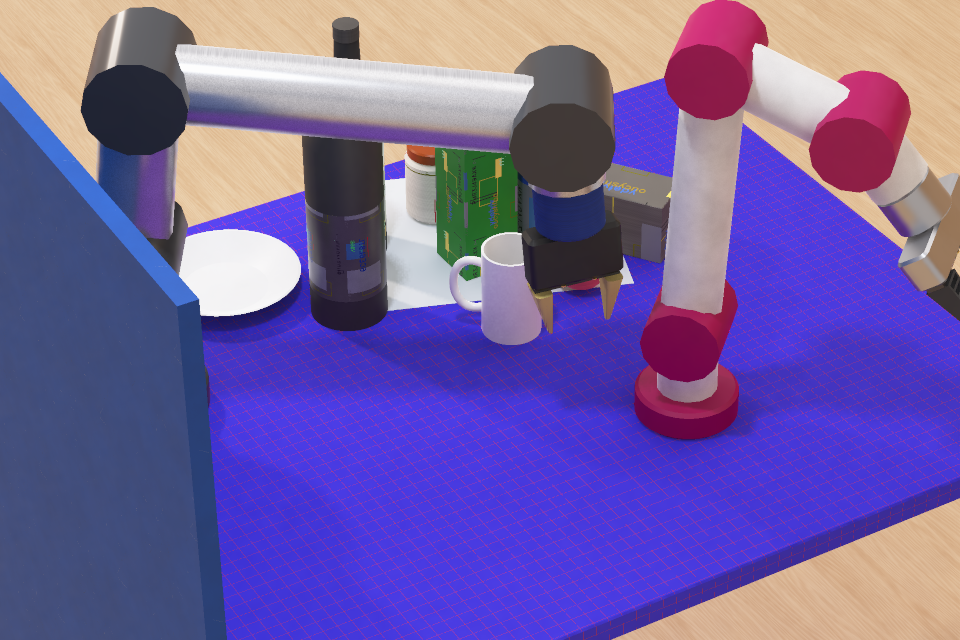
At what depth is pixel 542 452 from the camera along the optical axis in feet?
9.928

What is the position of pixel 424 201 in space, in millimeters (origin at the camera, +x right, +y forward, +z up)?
(-66, 3362, 140)

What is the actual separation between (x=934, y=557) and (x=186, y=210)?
1463 mm

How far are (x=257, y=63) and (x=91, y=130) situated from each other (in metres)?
0.178

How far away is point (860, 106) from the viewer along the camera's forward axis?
2769 mm

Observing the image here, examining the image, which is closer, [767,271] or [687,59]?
[687,59]

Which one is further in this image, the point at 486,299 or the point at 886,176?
the point at 486,299

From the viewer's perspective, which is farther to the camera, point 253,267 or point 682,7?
point 682,7

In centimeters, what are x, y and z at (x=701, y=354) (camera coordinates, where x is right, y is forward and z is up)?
(23.2, 297.8, -3.6)

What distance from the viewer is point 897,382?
3121mm

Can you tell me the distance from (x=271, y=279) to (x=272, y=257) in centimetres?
3.4

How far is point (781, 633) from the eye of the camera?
154.11 inches

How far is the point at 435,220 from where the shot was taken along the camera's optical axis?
11.075ft

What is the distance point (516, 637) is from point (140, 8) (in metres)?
0.738

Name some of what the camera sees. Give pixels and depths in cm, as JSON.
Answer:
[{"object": "bottle", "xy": [345, 232], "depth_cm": 313.1}]

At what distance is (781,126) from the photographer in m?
2.810

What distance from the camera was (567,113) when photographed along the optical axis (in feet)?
9.270

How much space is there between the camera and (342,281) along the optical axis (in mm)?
3170
